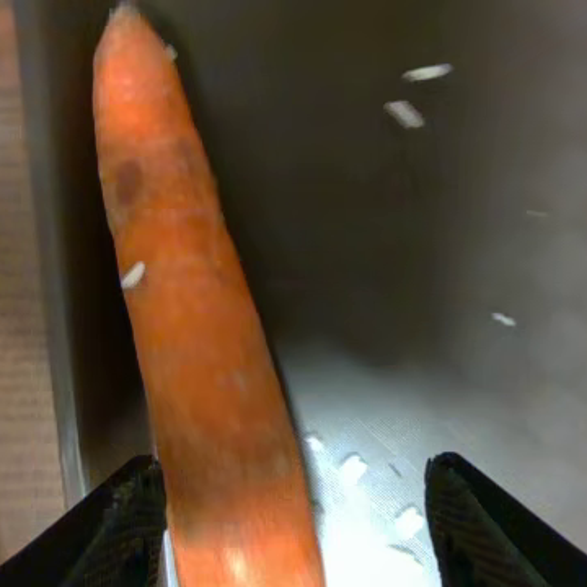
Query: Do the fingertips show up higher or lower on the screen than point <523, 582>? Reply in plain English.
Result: In the shot, the fingertips appear higher than point <523, 582>.
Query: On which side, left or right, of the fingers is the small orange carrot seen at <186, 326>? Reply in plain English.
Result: For alignment with the small orange carrot seen at <186, 326>, the direction of travel is left.
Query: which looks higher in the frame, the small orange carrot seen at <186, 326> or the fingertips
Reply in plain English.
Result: The small orange carrot seen at <186, 326> is higher in the frame.
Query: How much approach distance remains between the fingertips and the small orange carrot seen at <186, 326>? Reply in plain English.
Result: Along where the gripper points, the separation between its tips and the small orange carrot seen at <186, 326> is 0.7cm.
